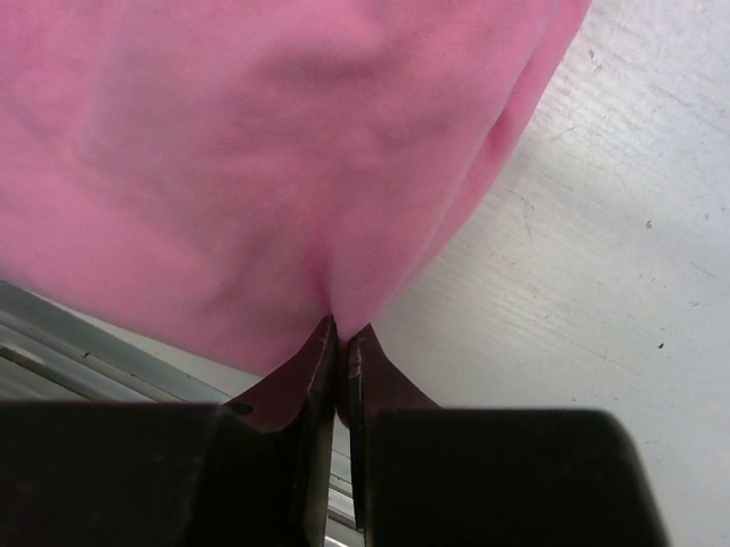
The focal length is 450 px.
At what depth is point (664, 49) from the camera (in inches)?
4.80

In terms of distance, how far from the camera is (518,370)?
161 millimetres

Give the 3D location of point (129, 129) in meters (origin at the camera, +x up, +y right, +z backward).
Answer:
(0.046, -0.072, -0.135)

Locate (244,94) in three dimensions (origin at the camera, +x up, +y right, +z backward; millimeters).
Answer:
(52, -34, -125)

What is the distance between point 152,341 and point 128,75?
0.096 meters

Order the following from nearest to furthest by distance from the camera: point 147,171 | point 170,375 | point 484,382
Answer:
point 147,171 < point 484,382 < point 170,375

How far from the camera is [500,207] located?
14.2 cm

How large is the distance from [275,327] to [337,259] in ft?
0.107

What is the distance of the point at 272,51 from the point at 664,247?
13.2cm

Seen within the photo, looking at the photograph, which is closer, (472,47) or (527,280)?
(472,47)

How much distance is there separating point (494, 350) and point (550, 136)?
2.90 inches

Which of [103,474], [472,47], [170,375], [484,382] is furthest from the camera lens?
[170,375]

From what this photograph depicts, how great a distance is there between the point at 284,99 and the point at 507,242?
8.2 centimetres

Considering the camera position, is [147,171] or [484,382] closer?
[147,171]

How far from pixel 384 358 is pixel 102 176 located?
110 mm

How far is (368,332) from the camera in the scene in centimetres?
13.1

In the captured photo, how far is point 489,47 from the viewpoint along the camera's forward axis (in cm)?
11.5

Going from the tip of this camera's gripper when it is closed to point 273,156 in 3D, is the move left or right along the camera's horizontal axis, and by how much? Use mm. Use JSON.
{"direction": "left", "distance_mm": 21}

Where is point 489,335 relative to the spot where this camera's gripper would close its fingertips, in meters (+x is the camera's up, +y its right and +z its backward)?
(-0.003, 0.050, -0.008)

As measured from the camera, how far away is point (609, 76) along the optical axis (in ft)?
0.413

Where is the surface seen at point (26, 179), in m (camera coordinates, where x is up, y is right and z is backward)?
(0.034, -0.115, -0.150)

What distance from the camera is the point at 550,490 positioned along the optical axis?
0.031 m

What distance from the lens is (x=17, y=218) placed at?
15.1 cm

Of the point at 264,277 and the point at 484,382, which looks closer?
the point at 264,277

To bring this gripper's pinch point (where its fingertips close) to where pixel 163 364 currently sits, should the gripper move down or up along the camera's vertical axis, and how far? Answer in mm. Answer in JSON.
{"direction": "down", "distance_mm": 20}

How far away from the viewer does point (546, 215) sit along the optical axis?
0.141 meters

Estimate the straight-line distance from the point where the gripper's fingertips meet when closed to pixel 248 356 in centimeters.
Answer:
3.6
